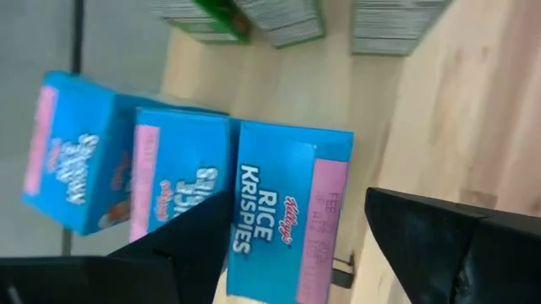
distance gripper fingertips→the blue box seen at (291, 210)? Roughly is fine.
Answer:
~1 cm
